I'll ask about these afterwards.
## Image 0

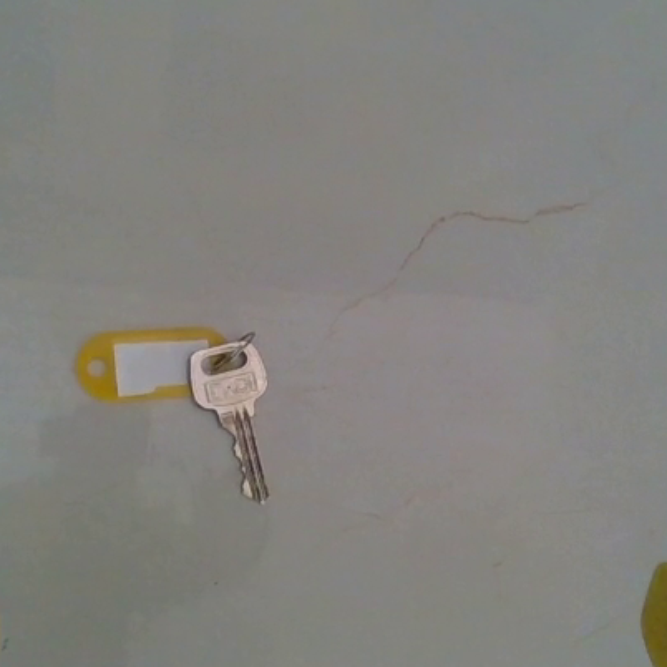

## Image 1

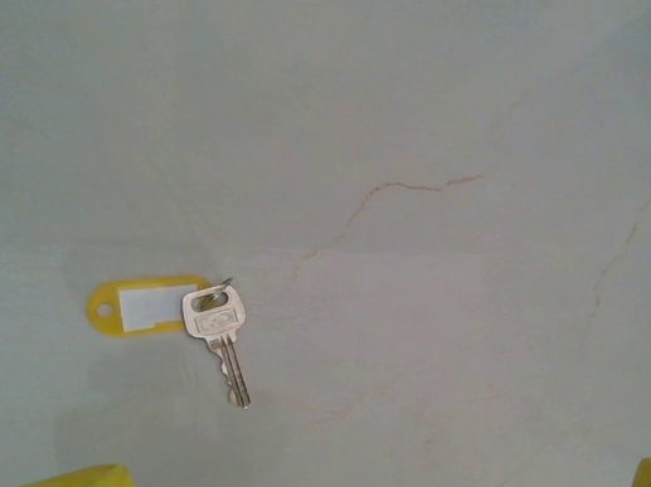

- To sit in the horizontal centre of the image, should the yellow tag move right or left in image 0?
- right
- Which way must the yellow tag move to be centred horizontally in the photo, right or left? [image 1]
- right
